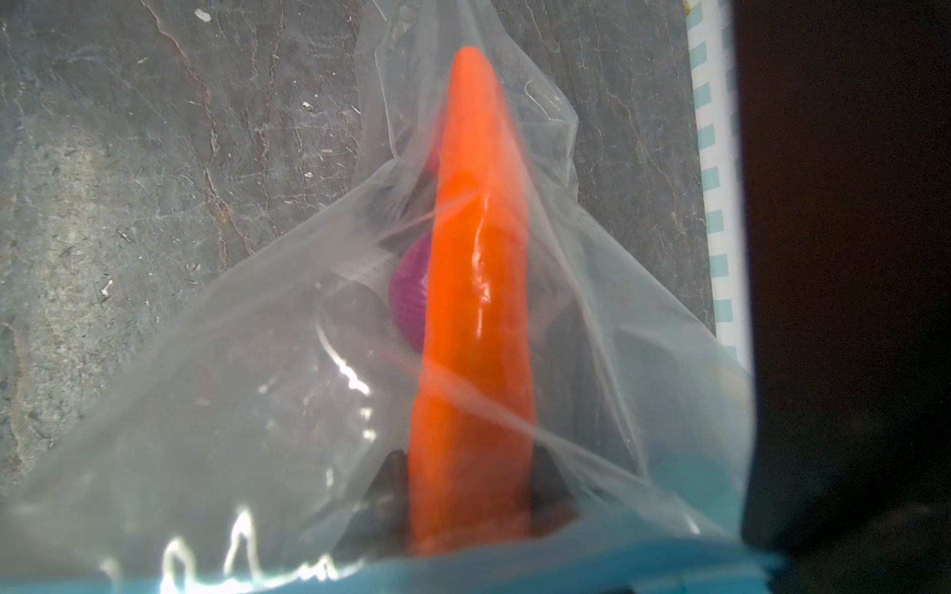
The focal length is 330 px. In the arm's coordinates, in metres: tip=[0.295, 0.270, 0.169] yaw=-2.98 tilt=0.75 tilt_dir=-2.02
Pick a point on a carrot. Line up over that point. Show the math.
Carrot: pixel (477, 485)
Where the gripper would land: (463, 473)
Error right in the image ≈ -0.005 m (measured in the arm's xy plane; from this camera angle, the point appears right of the landing spot)
Error up in the image ≈ 0.003 m
Image right, in the arm's axes = (cos(yaw), sin(yaw)) = (cos(-2.98), sin(-2.98)) = (-0.987, -0.161)
Image up, in the arm's axes = (-sin(yaw), cos(yaw)) = (0.161, -0.987)
Move = error right × image right + error up × image up = -0.005 × (-0.987, -0.161) + 0.003 × (0.161, -0.987) = (0.005, -0.002) m
New position = tip + move = (0.295, 0.270) + (0.005, -0.002) = (0.300, 0.268) m
Distance to move = √(0.005² + (-0.002)²) = 0.005 m
Lined up before moving (within 0.02 m)? 0.005 < 0.02, so yes
